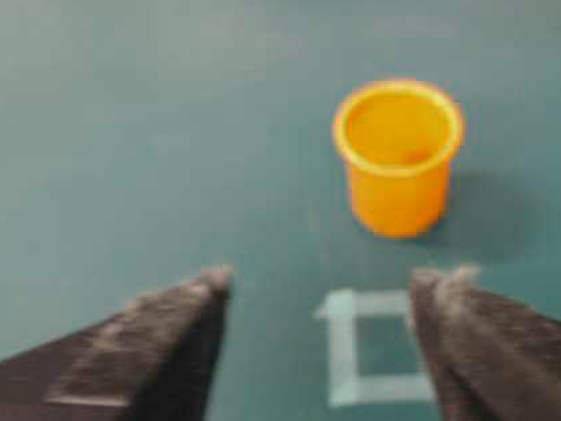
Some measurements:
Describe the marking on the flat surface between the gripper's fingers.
Pale strips form a square outline, partly hidden by the right finger.
closer one? the spot at pixel (x=178, y=402) / the spot at pixel (x=440, y=27)
spot at pixel (x=178, y=402)
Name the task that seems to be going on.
Possibly moving an orange cup to a marked square.
Please tell me the depth of the spot at pixel (x=519, y=112) as seen from the camera. I need it in cm.
48.1
Could you estimate how far the taped square @ (x=368, y=346) is from the camera? I need it in cm.
40.6
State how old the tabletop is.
Can't tell from the photo.
Tell me the distance from the camera to the orange cup @ (x=395, y=157). I need it in cm.
44.9
